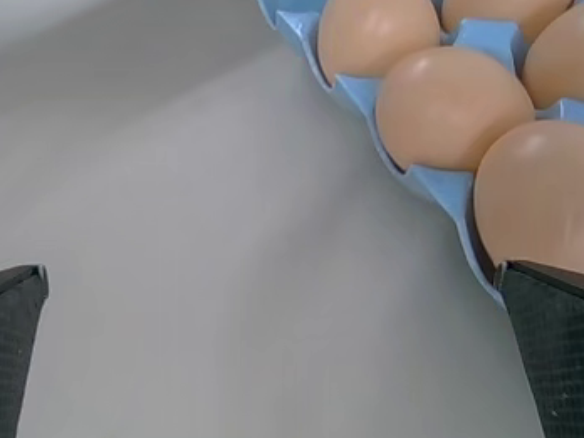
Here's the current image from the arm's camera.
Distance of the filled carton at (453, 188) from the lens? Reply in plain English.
Depth: 19 cm.

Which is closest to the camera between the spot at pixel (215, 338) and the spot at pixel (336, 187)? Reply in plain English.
The spot at pixel (215, 338) is closer to the camera.

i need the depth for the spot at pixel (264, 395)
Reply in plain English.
18 cm from the camera.

